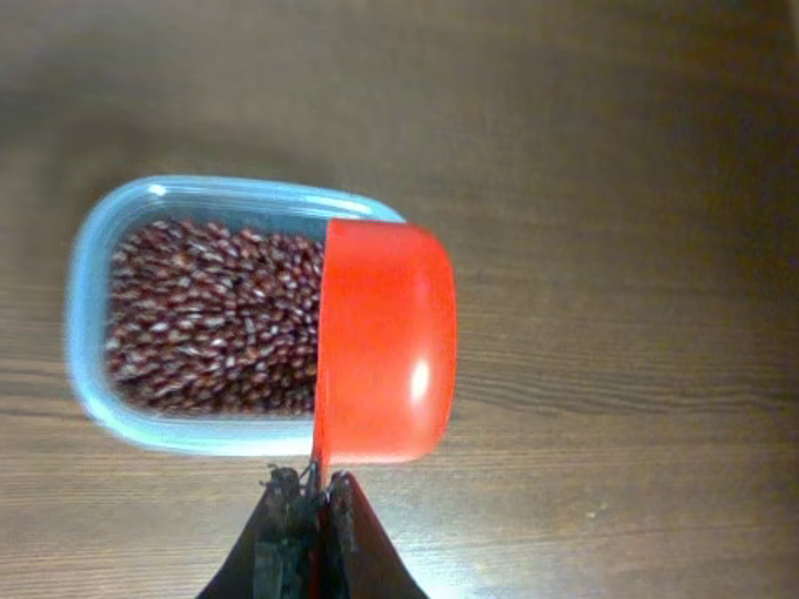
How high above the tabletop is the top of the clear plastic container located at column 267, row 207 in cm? about 8 cm
